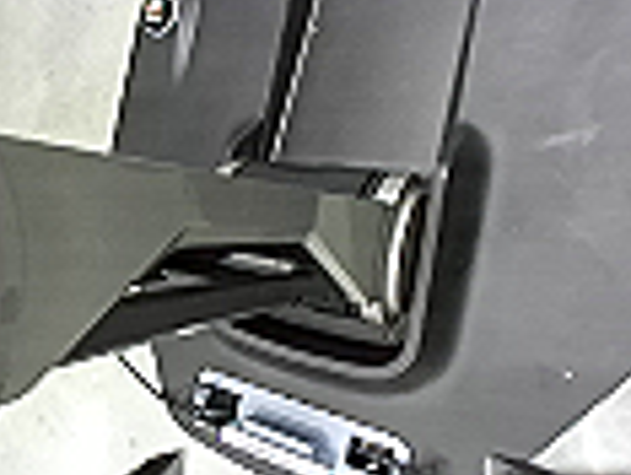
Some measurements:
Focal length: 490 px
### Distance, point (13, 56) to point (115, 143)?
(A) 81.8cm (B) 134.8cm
A

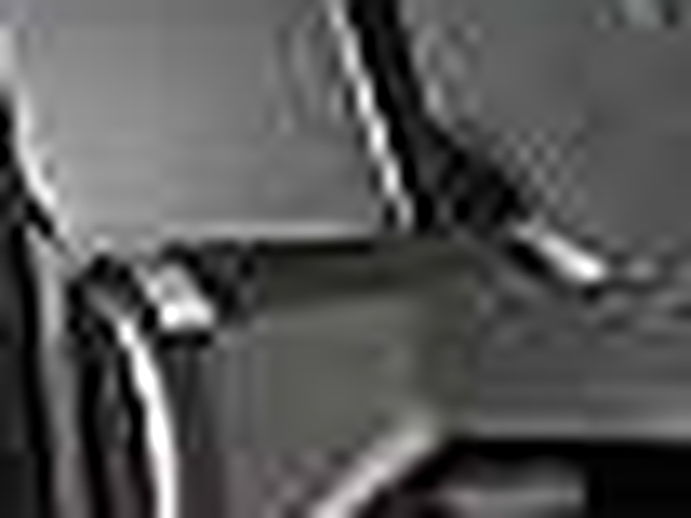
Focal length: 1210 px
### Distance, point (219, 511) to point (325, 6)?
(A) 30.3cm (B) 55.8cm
A

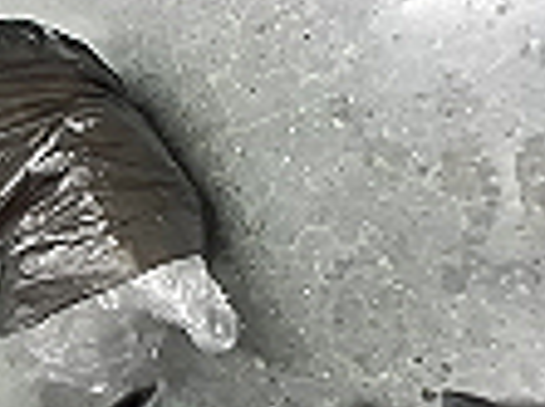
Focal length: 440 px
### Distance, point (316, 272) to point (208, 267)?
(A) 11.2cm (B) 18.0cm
A

